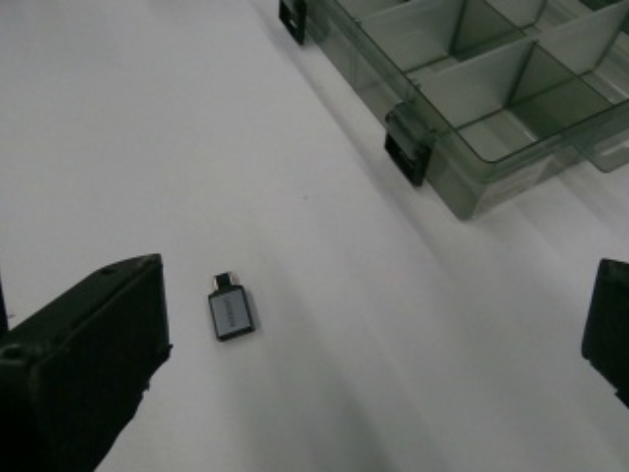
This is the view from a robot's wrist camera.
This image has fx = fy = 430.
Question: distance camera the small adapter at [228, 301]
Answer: 6.5 in

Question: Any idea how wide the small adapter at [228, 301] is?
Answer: 0.6 in

